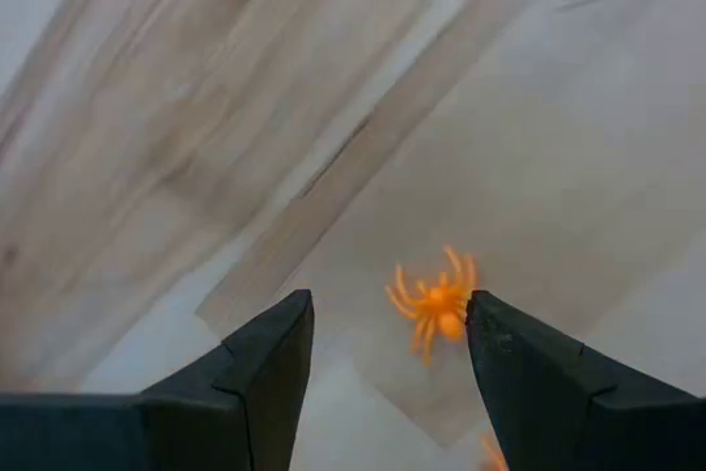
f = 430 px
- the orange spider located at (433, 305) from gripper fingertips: 2.0 centimeters
